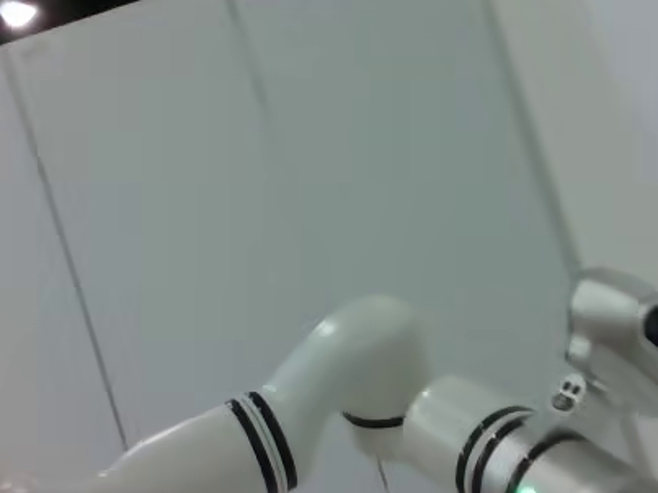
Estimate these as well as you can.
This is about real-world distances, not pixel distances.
The distance from the spot at [260, 245] to the spot at [521, 149] is 41 cm.
How much farther the spot at [521, 131] is than the spot at [632, 0] from the camera: 46 cm.
The segment joining the spot at [85, 242] and the spot at [384, 75] has a length of 51 cm.
The spot at [384, 75] appears at a camera distance of 146 cm.
The distance from the camera to the spot at [521, 149] is 144 cm.
From the look of it, the spot at [85, 242] is 150 cm from the camera.
The distance from the camera to the spot at [229, 341] comes out to 147 cm.
